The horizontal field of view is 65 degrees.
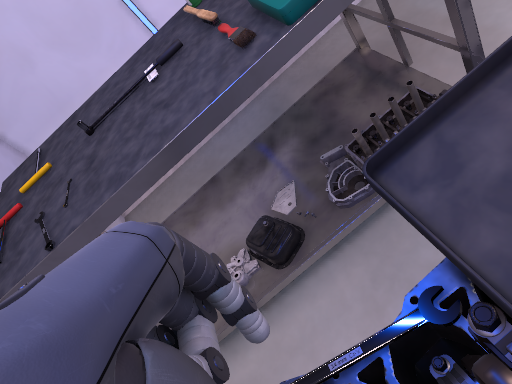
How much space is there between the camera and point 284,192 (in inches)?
67.14

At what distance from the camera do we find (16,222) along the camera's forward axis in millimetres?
1345

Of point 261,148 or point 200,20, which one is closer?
point 200,20

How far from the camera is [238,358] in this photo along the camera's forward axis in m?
1.52

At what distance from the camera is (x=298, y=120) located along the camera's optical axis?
1.93 meters

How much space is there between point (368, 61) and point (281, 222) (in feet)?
2.96

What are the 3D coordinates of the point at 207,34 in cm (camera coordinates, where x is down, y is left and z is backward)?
(-50.3, 15.5, -127.7)

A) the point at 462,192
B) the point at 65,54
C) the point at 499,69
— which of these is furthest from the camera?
the point at 65,54

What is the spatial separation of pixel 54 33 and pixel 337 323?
1790mm

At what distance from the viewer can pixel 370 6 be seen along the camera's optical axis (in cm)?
227.7

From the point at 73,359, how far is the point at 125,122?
1279mm

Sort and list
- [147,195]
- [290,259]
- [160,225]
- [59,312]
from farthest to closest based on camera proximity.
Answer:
[147,195]
[290,259]
[160,225]
[59,312]

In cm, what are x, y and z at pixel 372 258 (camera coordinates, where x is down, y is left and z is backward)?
(23.7, -41.4, -142.3)

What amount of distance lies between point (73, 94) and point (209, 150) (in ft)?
2.60

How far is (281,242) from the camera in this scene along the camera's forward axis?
4.872 ft

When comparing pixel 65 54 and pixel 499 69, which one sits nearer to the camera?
pixel 499 69

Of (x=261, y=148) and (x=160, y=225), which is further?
(x=261, y=148)

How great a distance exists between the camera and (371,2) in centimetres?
229.3

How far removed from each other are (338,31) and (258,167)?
40.56 inches

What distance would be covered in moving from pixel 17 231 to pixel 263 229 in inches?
33.29

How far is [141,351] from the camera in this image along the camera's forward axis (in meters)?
0.10

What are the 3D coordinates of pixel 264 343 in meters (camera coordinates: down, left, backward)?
(0.563, -0.032, -1.487)

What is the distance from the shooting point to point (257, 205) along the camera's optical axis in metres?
1.77
